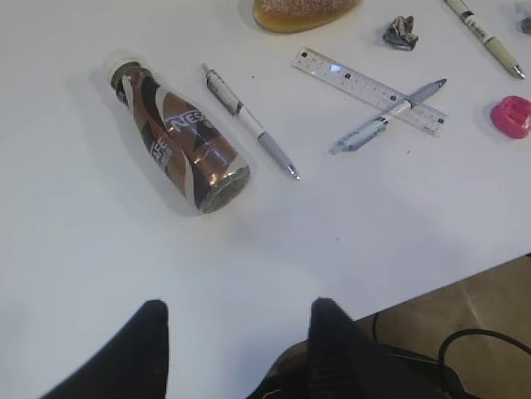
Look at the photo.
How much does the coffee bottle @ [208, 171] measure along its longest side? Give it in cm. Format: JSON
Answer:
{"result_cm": 16.0}
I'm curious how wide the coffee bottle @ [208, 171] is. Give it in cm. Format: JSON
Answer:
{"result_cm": 5.4}
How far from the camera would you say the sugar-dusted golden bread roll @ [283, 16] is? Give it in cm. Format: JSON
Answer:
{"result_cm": 45.3}
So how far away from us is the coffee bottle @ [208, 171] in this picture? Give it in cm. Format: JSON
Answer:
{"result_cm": 36.2}
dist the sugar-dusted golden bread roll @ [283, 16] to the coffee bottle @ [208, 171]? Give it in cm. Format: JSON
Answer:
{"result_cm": 19.5}
